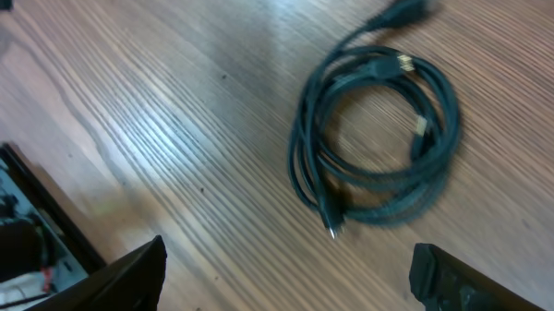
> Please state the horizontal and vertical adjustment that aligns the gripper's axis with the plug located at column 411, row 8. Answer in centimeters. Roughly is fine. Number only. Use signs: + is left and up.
-8, 7
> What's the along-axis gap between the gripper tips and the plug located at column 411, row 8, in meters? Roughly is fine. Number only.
0.16
